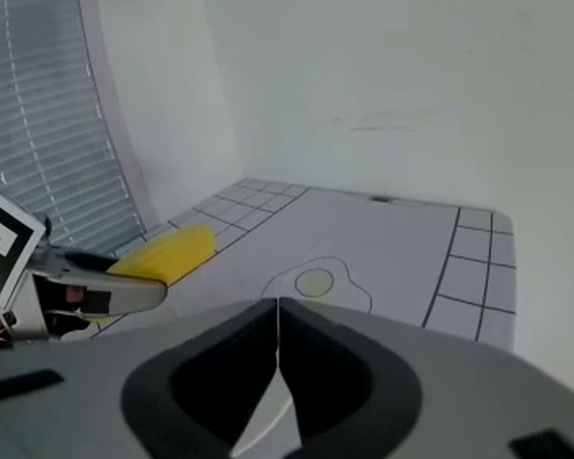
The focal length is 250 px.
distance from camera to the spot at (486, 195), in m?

It's about 0.316 m away.

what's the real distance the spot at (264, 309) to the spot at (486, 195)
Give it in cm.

roughly 38.5 cm

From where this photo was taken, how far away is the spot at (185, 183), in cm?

About 55.1 cm.

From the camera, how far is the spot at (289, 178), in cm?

Somewhere near 57.0 cm.

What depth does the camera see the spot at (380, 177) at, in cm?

It's about 42.0 cm away.

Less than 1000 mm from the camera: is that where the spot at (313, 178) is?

Yes

